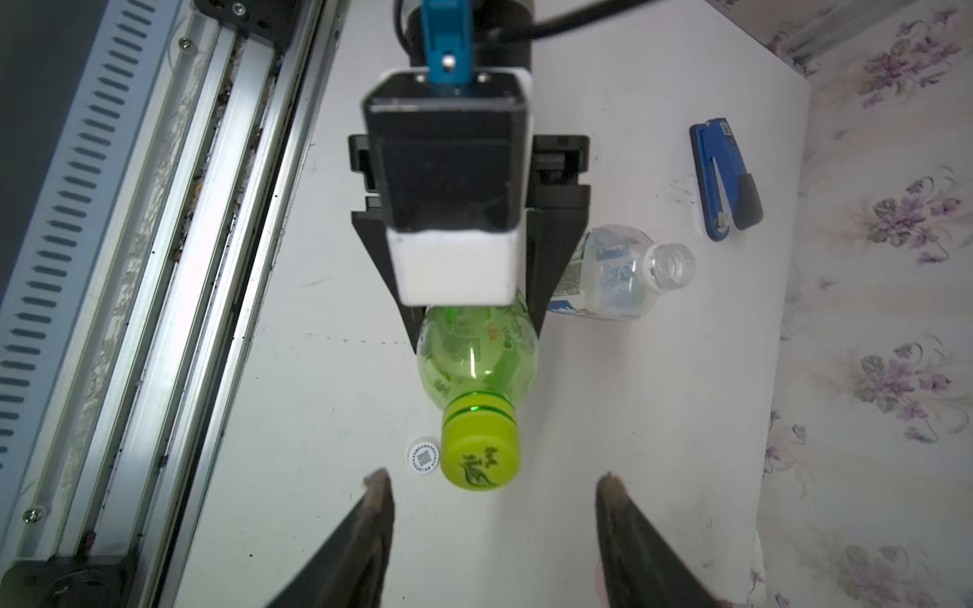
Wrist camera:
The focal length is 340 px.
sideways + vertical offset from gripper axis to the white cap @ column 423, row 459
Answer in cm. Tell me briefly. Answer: Move 6.9 centimeters left and 19.8 centimeters down.
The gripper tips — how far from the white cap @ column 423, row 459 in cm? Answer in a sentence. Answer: The distance from the fingertips to the white cap @ column 423, row 459 is 27.6 centimeters.
